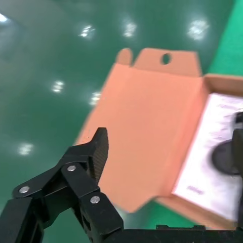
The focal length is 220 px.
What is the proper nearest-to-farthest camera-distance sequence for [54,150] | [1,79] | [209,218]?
[209,218], [54,150], [1,79]

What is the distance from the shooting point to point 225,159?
33.7 centimetres

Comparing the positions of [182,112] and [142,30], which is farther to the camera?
[142,30]

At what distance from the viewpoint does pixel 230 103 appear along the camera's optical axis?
0.368 metres

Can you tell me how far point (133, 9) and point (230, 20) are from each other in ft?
0.953

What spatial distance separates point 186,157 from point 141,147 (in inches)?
3.60

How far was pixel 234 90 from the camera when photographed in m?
0.358

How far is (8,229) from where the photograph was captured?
0.084m

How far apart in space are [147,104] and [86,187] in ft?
1.226

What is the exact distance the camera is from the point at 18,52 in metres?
0.944

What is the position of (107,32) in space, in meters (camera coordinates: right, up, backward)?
(-0.039, 0.259, -0.655)

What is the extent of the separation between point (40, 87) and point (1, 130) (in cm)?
21.4

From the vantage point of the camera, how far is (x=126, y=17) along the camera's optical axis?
2.059ft

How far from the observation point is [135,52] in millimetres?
555

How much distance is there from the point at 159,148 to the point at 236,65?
211 millimetres

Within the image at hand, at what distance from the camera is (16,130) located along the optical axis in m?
0.760

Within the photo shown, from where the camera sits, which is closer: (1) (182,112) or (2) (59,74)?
(1) (182,112)

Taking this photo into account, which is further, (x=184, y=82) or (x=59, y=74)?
(x=59, y=74)

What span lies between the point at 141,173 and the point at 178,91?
17.2 centimetres

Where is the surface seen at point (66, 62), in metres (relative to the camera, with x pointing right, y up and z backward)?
(-0.166, 0.183, -0.720)

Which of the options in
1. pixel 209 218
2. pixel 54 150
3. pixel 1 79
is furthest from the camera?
pixel 1 79

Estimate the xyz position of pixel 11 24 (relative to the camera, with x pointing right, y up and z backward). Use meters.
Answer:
(-0.488, 0.442, -1.092)

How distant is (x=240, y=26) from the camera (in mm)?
403
